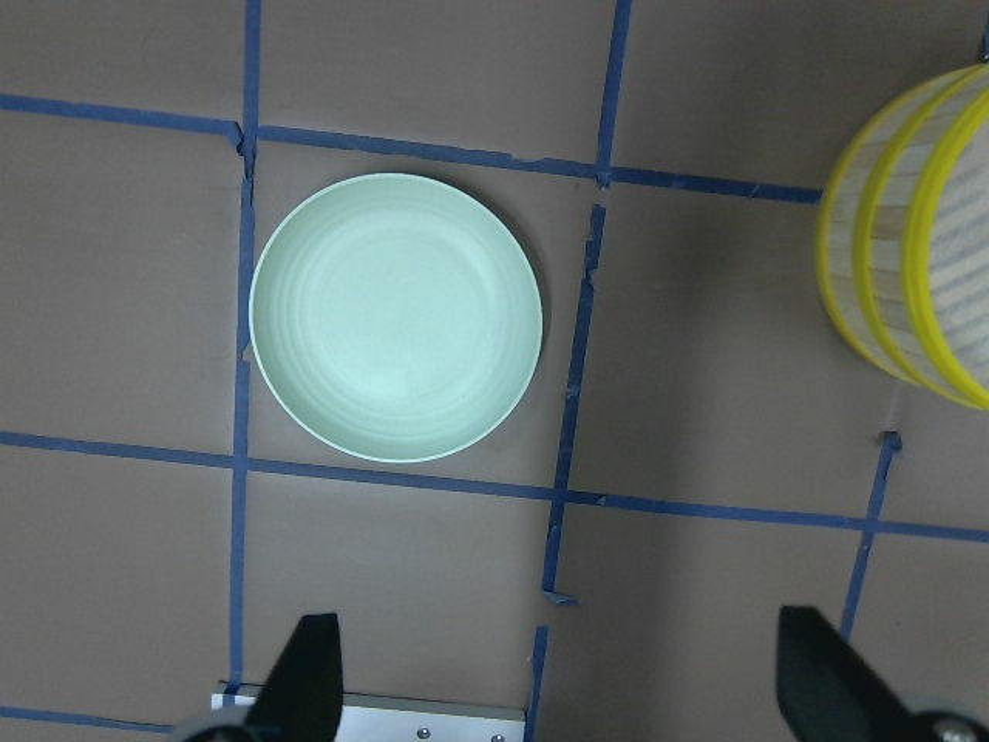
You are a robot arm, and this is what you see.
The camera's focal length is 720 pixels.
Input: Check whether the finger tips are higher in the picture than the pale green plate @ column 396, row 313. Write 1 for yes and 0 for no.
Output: 0
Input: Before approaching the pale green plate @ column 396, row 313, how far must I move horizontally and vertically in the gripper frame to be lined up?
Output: left: 88 millimeters, up: 61 millimeters
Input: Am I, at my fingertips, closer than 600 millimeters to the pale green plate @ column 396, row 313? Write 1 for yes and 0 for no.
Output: 1
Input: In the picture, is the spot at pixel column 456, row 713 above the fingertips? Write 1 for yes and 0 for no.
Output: 0
